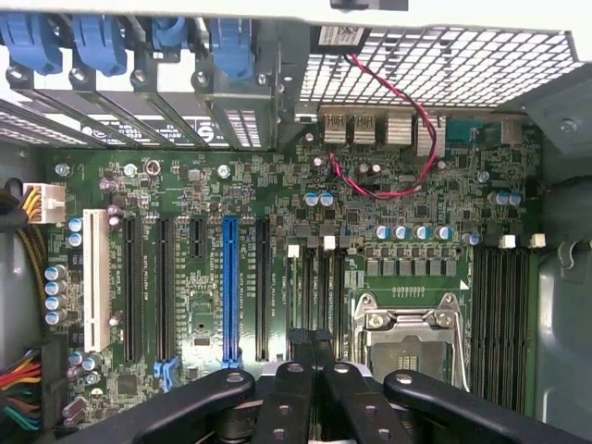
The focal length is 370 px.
distance camera to the motherboard at (195, 305) = 235 mm
lens-to-point (497, 320) distance = 244 mm
measured depth of point (504, 385) = 245 mm
3D dist point (497, 320) to point (50, 147) = 311 mm
